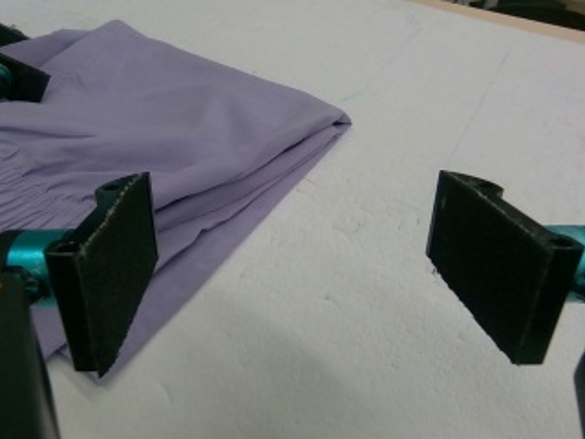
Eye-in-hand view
Operator: Tell me if pixel x=474, y=116 is farther away than pixel x=580, y=224.
A. Yes B. No
Robot: A
Operator: which is deeper pixel x=35, y=32 or the garment at x=147, y=117
A. pixel x=35, y=32 B. the garment at x=147, y=117
Robot: A
Operator: how far away is pixel x=333, y=90 from the camera in this shot
A. 10.9 inches B. 6.1 inches
Robot: A
